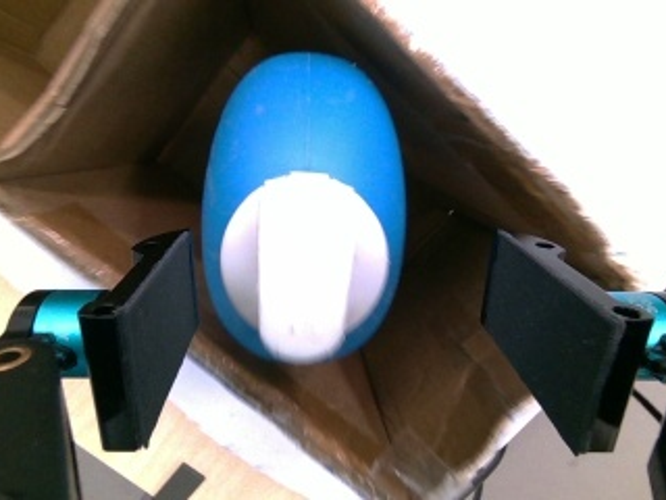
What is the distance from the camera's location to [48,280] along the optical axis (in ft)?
0.929

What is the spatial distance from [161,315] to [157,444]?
29.7 cm

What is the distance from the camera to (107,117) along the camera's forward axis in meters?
0.139

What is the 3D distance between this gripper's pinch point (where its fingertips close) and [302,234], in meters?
0.024

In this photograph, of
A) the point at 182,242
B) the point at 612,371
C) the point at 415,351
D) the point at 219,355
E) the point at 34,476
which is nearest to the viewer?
the point at 34,476

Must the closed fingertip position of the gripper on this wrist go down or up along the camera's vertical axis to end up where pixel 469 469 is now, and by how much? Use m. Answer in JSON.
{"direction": "down", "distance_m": 0.057}

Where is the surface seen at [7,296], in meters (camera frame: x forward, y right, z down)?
(0.294, -0.224, 0.032)

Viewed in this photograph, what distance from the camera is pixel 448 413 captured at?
15.5cm

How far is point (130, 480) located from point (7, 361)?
1.078 ft

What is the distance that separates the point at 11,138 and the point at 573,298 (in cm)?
12.5

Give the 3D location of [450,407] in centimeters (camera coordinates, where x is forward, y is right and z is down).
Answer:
(15.7, 4.0, 5.4)

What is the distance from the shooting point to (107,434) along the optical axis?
0.230 feet

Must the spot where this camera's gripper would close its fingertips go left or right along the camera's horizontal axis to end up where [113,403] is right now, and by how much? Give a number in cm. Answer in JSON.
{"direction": "left", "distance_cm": 3.6}

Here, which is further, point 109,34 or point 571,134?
point 571,134

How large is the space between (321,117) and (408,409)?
0.117 m

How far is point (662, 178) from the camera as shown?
290 millimetres

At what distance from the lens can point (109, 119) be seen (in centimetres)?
14.2

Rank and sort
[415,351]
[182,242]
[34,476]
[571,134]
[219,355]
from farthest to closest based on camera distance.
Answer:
[571,134]
[415,351]
[219,355]
[182,242]
[34,476]

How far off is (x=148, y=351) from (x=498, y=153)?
0.096 m

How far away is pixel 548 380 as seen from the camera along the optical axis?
0.086m

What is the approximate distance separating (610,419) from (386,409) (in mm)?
116

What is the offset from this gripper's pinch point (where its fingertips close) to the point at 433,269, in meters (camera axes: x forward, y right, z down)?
(0.130, 0.051, 0.003)

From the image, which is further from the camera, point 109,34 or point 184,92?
point 184,92

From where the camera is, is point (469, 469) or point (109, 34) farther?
point (469, 469)

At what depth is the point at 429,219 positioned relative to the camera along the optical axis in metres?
0.275

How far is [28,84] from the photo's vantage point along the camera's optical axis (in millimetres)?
199

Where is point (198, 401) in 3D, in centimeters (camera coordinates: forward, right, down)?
(30.7, -9.3, 10.5)
